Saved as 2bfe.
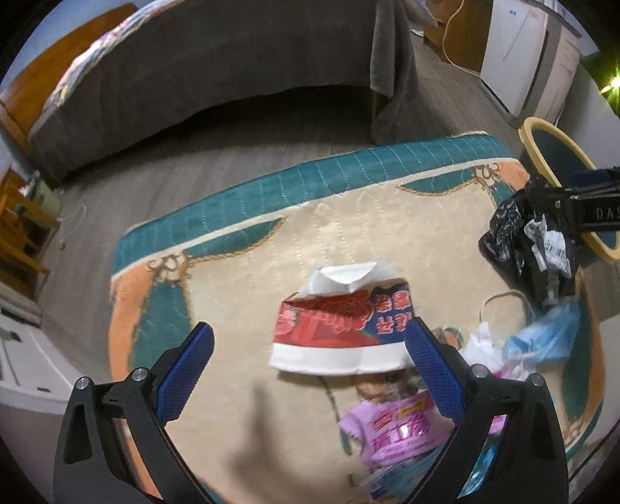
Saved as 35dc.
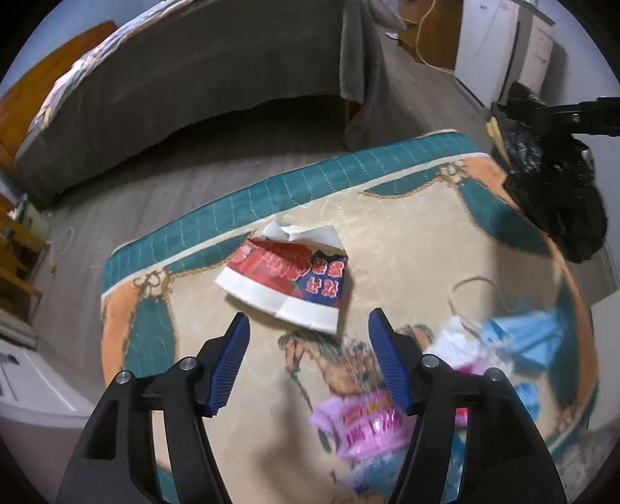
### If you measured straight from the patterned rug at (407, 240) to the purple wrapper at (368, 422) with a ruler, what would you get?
About 0.144 meters

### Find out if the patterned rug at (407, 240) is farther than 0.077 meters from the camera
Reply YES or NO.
YES

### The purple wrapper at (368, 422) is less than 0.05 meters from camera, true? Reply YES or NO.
NO

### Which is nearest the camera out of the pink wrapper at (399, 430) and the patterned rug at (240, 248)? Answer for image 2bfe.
The pink wrapper

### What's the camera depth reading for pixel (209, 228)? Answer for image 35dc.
About 0.210 meters

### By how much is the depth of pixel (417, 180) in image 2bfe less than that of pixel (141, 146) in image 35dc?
0.402 meters

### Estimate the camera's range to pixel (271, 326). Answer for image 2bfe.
About 0.166 meters

